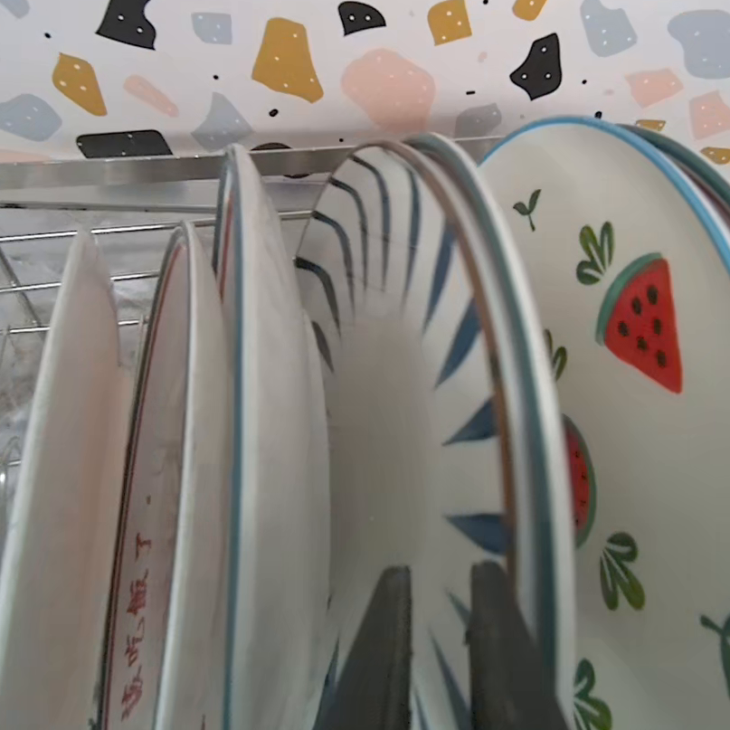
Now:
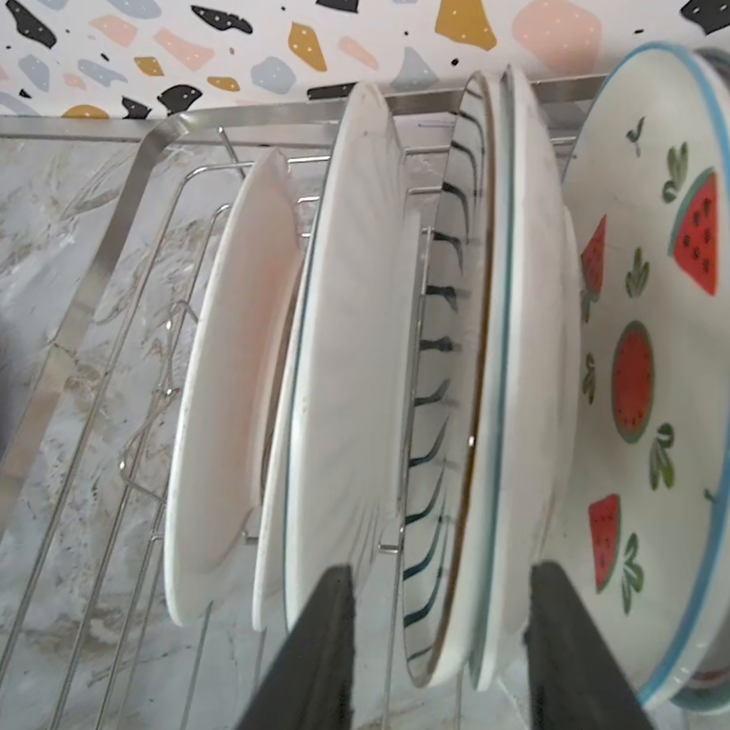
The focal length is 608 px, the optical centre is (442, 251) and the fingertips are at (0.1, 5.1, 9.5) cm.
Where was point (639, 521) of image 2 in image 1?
[593, 646]
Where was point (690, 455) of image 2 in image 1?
[667, 573]
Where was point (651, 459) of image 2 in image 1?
[603, 572]
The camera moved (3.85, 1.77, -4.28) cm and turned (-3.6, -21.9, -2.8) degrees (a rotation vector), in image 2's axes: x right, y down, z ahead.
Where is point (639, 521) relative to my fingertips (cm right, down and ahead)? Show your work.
Match in image 1: (593, 646)
Lens distortion: small
With the camera's turn undone = (593, 646) rotated by (3.6, 21.9, 2.8) degrees = (844, 673)
Disparity in x = 844 - 639 = 205 px
Pixels from centre = 844 - 442 = 402 px
Depth = (focal length * move right - pixels from centre * move ahead) / disparity = (608 * 3.85 - 402 * (-4.28)) / 205 = (2340.8 - (-1720.56)) / 205 = 4061.36 / 205 = 19.8 cm
Right of the camera ≈ 6.4 cm
Down from the camera ≈ 8.2 cm
Offset = (right, down, depth) - fingertips = (6.4, 8.2, 19.8) - (0.1, 5.1, 9.5) = (6.3, 3.1, 10.3) cm
Would the fingertips close on that exact spot? no
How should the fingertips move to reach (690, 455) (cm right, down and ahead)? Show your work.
Match in image 1: (667, 573)
Lens distortion: small
With the camera's turn undone = (667, 573) rotated by (3.6, 21.9, 2.8) degrees = (956, 618)
Disparity in x = 956 - 690 = 266 px
Pixels from centre = 956 - 442 = 514 px
Depth = (focal length * move right - pixels from centre * move ahead) / disparity = (608 * 3.85 - 514 * (-4.28)) / 266 = (2340.8 - (-2199.92)) / 266 = 4540.72 / 266 = 17.1 cm
Right of the camera ≈ 7.0 cm
Down from the camera ≈ 5.4 cm
Offset = (right, down, depth) - fingertips = (7.0, 5.4, 17.1) - (0.1, 5.1, 9.5) = (6.9, 0.3, 7.6) cm
Would the fingertips close on that exact spot? no
